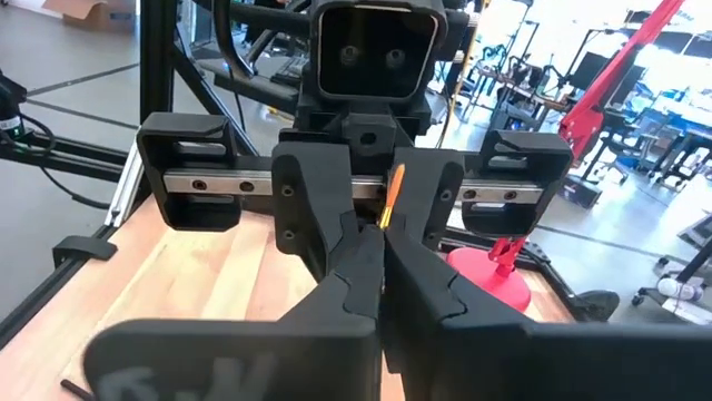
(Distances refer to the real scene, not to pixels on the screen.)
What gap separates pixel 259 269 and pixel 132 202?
0.210 meters

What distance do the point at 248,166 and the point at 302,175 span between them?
0.039 m

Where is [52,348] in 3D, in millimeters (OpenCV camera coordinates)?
(-277, 134, 330)

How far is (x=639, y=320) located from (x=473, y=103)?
3567 millimetres

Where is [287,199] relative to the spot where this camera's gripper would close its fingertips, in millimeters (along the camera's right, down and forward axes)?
(-37, -20, 38)

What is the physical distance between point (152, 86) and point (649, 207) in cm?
557.2

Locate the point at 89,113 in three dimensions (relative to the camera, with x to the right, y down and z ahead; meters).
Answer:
(-1.893, -0.643, 2.572)

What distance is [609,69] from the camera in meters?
0.443

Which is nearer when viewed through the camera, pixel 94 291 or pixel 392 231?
pixel 392 231

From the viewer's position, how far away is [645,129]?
4.532m

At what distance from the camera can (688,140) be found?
4372mm

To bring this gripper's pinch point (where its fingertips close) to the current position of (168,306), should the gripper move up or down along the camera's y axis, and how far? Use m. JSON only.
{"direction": "down", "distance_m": 0.098}

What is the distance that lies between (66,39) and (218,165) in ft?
16.501

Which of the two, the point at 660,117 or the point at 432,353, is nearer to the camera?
the point at 432,353

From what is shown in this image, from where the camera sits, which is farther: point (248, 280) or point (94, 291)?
point (248, 280)

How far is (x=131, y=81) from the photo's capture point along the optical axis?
10.902 ft

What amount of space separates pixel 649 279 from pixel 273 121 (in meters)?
3.399

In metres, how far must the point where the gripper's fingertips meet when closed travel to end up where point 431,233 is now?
0.055

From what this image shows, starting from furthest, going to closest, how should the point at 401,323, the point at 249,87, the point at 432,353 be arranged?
the point at 249,87
the point at 401,323
the point at 432,353

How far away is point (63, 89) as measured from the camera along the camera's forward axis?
277.5cm

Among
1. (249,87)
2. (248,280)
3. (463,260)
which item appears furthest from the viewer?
(249,87)

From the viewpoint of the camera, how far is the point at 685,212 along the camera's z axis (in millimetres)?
4514

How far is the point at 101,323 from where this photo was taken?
364 millimetres

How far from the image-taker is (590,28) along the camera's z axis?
4.125 m

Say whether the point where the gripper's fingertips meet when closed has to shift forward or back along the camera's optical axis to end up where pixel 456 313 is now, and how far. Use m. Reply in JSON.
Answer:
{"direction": "back", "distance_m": 0.049}

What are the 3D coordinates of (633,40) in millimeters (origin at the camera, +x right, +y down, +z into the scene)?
(335, -193, 427)

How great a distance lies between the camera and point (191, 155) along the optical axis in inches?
6.26
